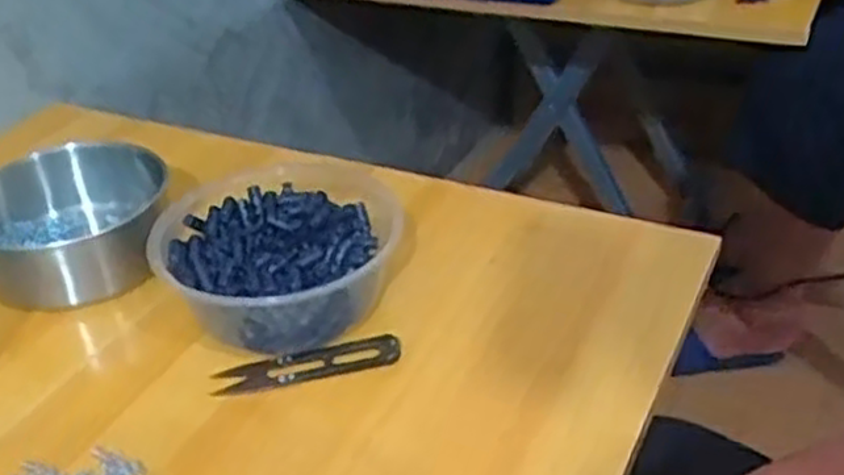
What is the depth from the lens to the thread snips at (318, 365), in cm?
50.3
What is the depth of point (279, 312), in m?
0.51
